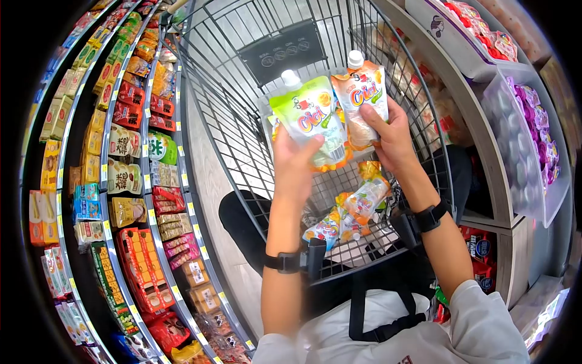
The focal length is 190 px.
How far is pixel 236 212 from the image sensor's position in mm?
446

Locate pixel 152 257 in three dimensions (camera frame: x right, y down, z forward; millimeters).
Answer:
(-795, 349, 683)

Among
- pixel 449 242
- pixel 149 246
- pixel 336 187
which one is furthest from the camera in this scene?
pixel 149 246

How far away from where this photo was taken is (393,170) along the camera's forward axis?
0.278m

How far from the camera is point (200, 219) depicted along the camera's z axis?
1.151m

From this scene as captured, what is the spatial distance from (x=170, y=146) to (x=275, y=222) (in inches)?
47.90

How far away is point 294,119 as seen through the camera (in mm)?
246

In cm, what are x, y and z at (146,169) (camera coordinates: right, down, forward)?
(-91.8, -12.2, 79.0)

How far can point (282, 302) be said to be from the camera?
0.272 meters

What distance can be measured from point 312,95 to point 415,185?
0.672ft

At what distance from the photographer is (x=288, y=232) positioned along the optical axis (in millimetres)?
279

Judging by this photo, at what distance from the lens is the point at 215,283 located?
1.035m

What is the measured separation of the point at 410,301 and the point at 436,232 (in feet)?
0.667

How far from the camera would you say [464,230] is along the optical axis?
1.526 feet

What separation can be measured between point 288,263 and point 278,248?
0.100 ft

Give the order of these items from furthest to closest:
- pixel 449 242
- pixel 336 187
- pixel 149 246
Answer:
pixel 149 246, pixel 336 187, pixel 449 242

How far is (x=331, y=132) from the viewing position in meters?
0.256

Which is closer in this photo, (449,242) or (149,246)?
(449,242)

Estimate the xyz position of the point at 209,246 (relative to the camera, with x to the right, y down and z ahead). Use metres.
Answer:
(-0.659, 0.385, 1.137)

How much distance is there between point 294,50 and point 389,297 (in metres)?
0.696

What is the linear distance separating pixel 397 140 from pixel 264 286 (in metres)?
0.309

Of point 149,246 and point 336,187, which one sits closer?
point 336,187
